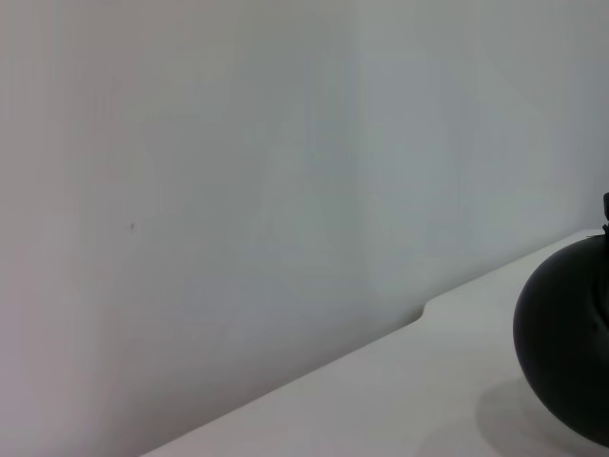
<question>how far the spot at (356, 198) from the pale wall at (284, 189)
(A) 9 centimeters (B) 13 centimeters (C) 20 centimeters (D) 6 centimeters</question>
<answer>(A)</answer>
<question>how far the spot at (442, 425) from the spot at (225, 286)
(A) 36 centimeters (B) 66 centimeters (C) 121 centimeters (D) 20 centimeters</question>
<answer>(D)</answer>
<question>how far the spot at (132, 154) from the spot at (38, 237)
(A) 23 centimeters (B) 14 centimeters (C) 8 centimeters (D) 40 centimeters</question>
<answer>(C)</answer>
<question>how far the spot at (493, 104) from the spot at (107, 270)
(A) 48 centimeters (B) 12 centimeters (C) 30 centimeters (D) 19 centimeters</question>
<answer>(A)</answer>
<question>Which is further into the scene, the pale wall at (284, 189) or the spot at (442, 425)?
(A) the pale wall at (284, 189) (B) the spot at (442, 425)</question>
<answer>(A)</answer>
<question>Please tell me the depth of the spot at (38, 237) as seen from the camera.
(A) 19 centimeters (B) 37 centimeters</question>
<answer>(B)</answer>
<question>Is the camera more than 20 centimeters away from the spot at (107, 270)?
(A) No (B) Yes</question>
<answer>(B)</answer>
